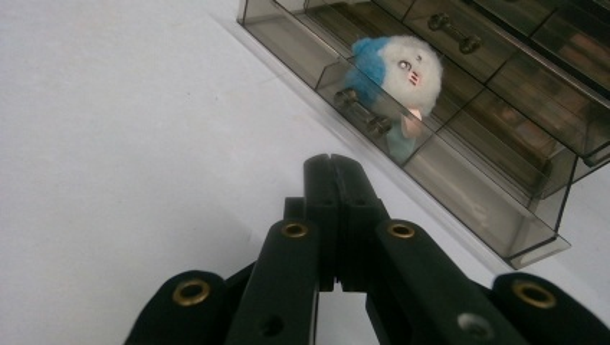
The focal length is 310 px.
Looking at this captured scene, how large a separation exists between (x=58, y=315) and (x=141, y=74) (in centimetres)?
11.3

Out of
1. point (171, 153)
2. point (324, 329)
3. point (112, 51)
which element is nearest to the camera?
point (324, 329)

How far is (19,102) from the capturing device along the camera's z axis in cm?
12.3

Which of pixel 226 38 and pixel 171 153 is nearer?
pixel 171 153

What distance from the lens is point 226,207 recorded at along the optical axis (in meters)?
0.127

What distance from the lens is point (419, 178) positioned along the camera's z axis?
18.1 cm

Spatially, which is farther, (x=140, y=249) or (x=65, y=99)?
(x=65, y=99)

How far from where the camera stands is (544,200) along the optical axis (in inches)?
7.62

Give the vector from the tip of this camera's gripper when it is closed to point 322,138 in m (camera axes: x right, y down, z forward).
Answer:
(0.001, -0.025, 0.062)

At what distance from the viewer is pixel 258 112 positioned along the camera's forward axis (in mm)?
168

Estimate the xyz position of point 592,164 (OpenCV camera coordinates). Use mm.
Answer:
(169, -4, 183)

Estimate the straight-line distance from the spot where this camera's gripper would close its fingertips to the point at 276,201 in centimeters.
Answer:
3.4

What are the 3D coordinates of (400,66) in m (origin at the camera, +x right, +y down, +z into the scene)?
(0.055, -0.060, 0.178)

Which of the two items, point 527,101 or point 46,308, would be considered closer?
point 46,308

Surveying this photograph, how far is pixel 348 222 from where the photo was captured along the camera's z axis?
0.075m

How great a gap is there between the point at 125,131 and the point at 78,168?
0.025 metres

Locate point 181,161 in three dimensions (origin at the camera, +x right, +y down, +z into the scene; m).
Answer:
(-0.052, -0.004, 0.133)

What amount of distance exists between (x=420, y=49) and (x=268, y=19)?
9.7 centimetres

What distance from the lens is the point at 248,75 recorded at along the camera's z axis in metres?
0.185

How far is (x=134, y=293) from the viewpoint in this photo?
0.098 m

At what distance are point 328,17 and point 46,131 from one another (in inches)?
8.18

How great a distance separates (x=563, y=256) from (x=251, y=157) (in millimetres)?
195

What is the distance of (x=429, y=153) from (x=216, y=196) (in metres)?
0.114

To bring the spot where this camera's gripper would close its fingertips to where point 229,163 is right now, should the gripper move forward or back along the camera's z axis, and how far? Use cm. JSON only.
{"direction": "forward", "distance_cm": 2.9}

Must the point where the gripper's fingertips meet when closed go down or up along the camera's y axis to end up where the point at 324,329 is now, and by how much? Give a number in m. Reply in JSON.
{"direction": "down", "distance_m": 0.050}

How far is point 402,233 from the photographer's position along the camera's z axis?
0.230 ft

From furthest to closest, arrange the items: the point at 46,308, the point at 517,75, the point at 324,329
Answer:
the point at 517,75
the point at 324,329
the point at 46,308
